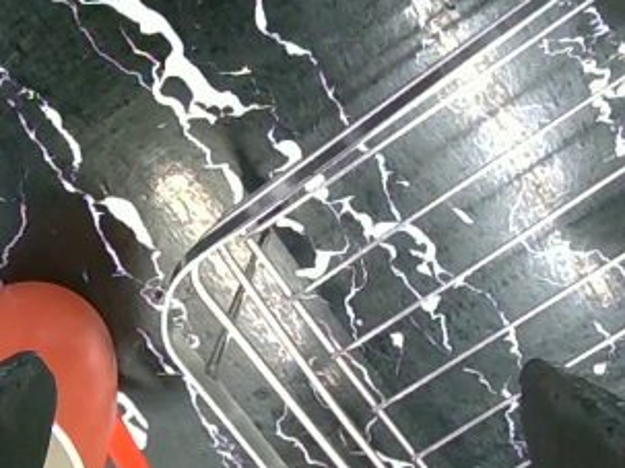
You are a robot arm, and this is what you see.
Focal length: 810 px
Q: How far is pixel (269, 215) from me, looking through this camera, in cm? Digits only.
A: 32.0
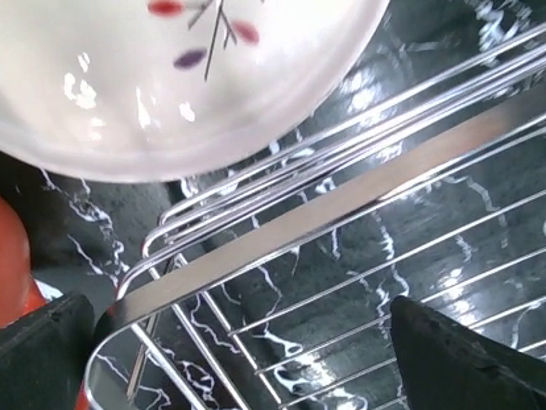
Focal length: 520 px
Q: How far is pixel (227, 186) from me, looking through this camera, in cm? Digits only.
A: 23.7
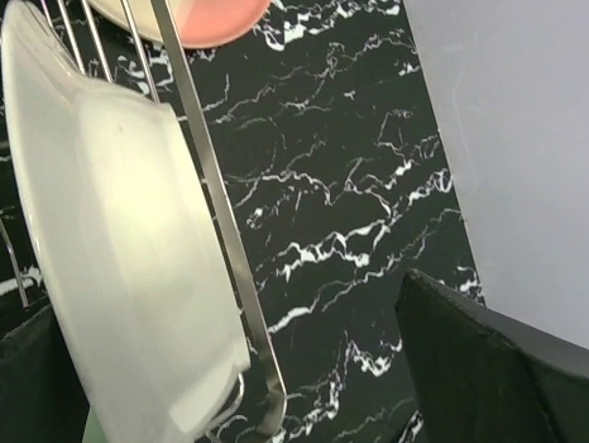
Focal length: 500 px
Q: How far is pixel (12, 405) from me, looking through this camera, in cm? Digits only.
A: 8.6
